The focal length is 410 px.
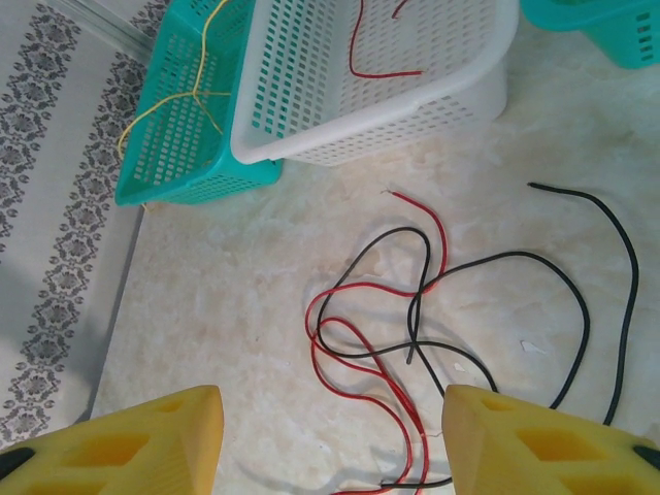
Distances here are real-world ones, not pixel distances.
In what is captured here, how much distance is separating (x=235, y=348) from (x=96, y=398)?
36.6 centimetres

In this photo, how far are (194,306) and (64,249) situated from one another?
1.104 ft

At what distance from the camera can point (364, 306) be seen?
368 millimetres

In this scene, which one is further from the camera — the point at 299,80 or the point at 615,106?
the point at 299,80

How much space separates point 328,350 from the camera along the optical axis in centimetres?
37.1

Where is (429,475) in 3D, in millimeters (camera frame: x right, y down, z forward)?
(72, 162, 290)

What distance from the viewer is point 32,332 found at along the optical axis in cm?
66.9

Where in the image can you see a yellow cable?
(202, 62)

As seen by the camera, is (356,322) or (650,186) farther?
(356,322)

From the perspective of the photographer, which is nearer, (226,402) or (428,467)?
(428,467)

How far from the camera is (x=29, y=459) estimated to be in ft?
0.199

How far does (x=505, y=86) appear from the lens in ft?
1.001

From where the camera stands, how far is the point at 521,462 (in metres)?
0.060

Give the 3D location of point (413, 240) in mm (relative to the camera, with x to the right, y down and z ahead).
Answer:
(72, -10, 354)

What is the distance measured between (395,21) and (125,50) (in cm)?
62.0

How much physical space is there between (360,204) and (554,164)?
17.4 cm

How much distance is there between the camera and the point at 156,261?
65.7 centimetres

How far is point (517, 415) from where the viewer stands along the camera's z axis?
74mm
